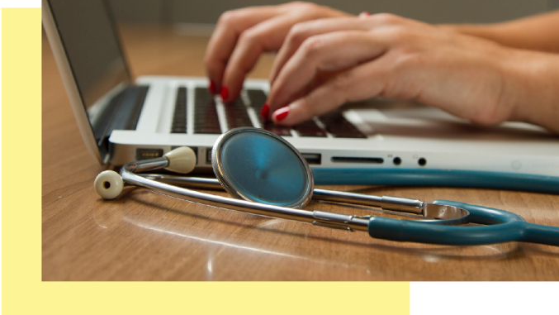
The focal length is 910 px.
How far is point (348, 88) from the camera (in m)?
0.482
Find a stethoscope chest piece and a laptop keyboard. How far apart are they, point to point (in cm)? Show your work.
Stethoscope chest piece: at (262, 168), depth: about 34.8 cm
Laptop keyboard: at (244, 120), depth: about 50.2 cm
Offset in the image plane: about 2.5 cm
Depth offset = 50.2 - 34.8 = 15.4 cm
Total distance = sqrt(offset in the image plane^2 + depth offset^2) = sqrt(2.5^2 + 15.4^2) = 15.6 cm
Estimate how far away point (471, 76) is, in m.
0.479
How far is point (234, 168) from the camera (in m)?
0.341
